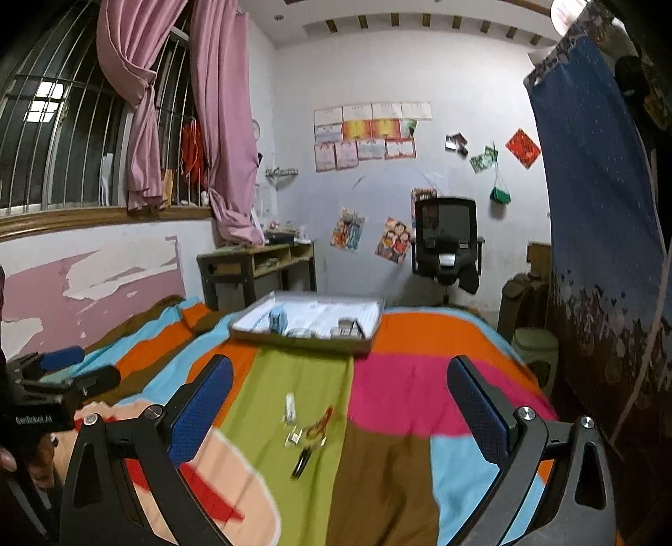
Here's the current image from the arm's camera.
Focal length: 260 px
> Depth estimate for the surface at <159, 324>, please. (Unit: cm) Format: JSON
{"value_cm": 93.7}
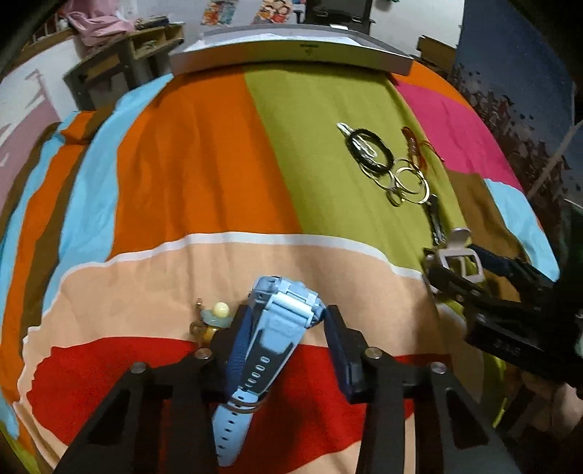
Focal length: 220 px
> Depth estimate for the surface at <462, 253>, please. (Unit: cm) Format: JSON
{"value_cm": 15.9}
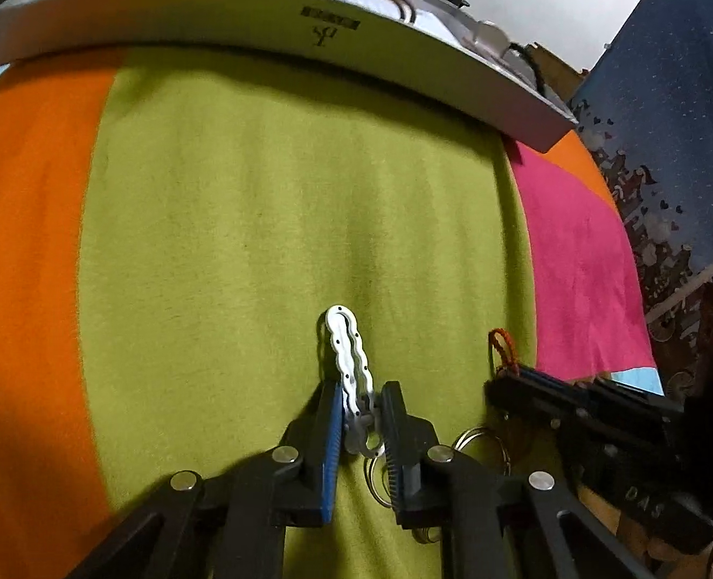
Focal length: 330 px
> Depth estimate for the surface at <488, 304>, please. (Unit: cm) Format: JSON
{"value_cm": 14.7}
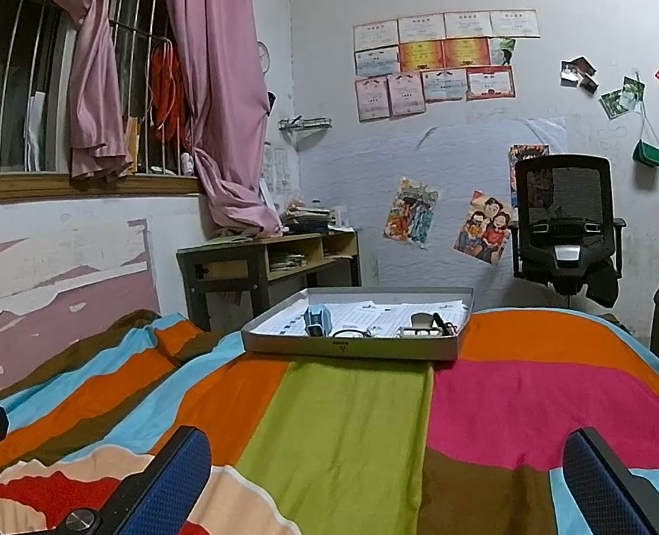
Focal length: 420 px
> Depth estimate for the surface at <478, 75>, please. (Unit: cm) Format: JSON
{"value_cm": 219.9}
